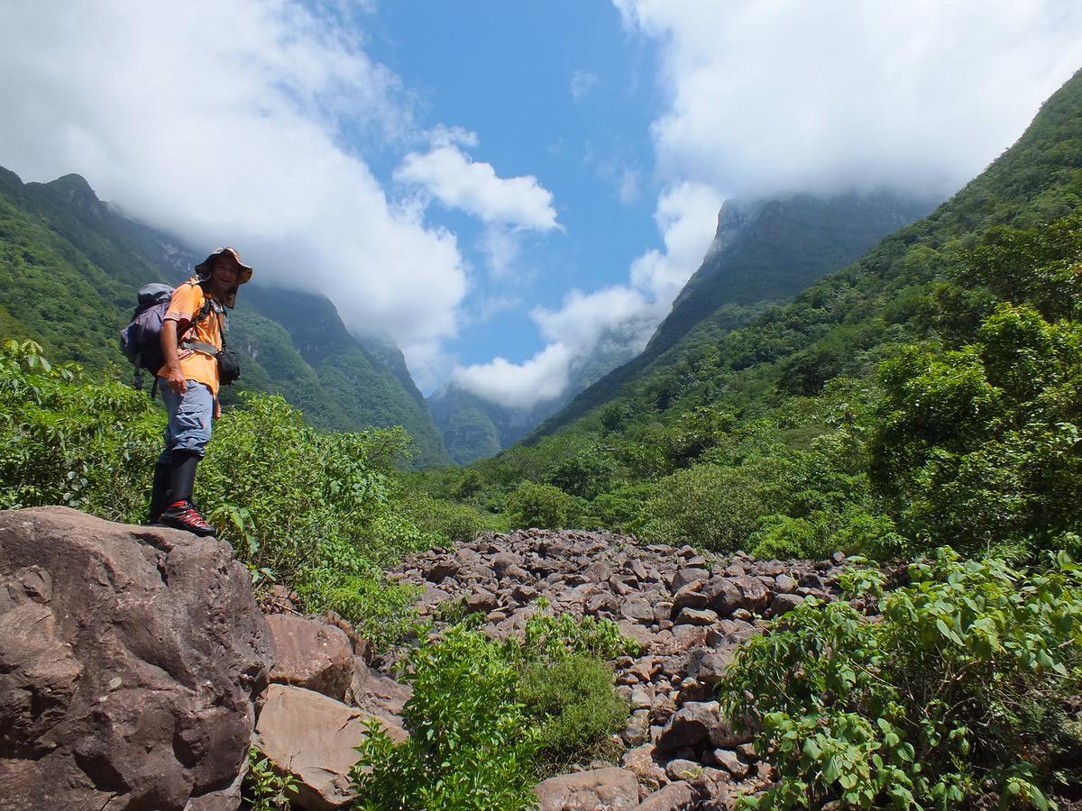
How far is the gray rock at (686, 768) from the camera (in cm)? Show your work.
Edge pixels: (664, 769), (702, 769)
Real size ~ 33.0 cm
Apparent size = 702 - 664 = 38 px
Focal length ~ 580 px
Depth = focal length * real size / apparent size = 580 * 33.0 / 38 = 503.7 cm
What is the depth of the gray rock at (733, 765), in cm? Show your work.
Edge pixels: (713, 750), (747, 773)
Real size ~ 34.8 cm
Apparent size = sqrt((747 - 713)**2 + (773 - 750)**2) = 41 px
Depth = focal length * real size / apparent size = 580 * 34.8 / 41 = 492.3 cm
